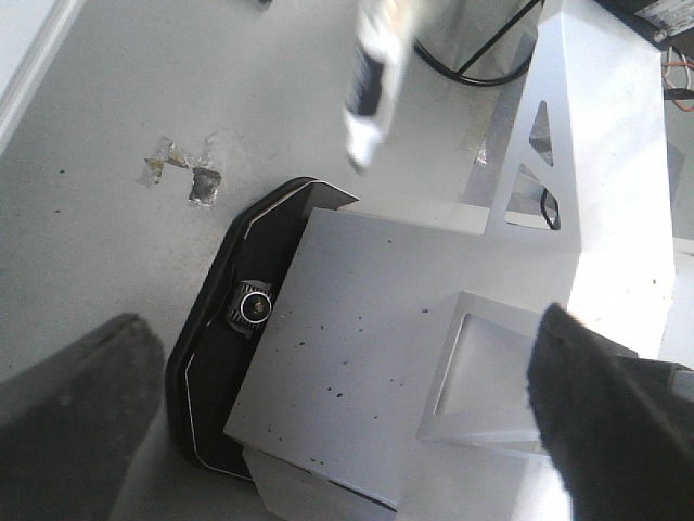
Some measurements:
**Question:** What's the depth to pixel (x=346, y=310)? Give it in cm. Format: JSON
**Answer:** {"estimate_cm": 70.9}

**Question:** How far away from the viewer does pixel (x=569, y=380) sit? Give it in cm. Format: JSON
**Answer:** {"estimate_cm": 9.1}

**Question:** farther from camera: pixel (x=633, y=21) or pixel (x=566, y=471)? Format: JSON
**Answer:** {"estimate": "pixel (x=633, y=21)"}

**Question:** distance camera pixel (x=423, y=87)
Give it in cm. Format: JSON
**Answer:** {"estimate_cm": 123.1}

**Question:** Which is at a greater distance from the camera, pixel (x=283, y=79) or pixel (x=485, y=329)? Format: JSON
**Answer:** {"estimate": "pixel (x=283, y=79)"}

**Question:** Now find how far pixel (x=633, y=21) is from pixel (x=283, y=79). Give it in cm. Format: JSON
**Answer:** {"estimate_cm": 77.8}

